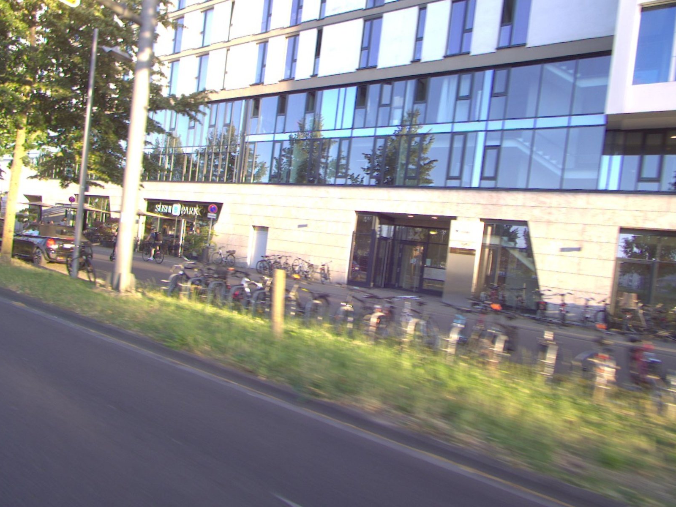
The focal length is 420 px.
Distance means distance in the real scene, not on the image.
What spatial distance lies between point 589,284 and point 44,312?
16.7 metres

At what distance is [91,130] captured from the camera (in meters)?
13.1

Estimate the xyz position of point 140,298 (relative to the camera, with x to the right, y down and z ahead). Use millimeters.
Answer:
(-4271, 945, 8948)

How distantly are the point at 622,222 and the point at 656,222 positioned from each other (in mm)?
995

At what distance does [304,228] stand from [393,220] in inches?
188

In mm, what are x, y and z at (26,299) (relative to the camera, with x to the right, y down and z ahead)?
(-5992, 862, 7980)

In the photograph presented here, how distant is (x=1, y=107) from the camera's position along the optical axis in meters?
11.4

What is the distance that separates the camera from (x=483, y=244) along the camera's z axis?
18.3 metres

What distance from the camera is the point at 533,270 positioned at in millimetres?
16890

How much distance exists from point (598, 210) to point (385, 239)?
9.25 m

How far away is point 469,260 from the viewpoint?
1715 centimetres

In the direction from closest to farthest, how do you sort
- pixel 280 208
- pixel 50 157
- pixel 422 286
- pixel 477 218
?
1. pixel 50 157
2. pixel 477 218
3. pixel 422 286
4. pixel 280 208

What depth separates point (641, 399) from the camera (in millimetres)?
6041

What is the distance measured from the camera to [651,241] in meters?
16.1

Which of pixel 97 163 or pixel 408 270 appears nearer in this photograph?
pixel 97 163

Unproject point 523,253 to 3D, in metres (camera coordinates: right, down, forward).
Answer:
(7.58, -0.01, 17.05)

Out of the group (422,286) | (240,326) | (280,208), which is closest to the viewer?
(240,326)

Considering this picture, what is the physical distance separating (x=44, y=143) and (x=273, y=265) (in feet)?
38.0

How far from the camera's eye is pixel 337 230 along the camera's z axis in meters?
21.4

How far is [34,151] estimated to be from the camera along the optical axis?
12234 mm

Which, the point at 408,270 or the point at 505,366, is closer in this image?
the point at 505,366

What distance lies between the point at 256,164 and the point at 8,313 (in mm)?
20440

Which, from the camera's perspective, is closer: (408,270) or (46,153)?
(46,153)
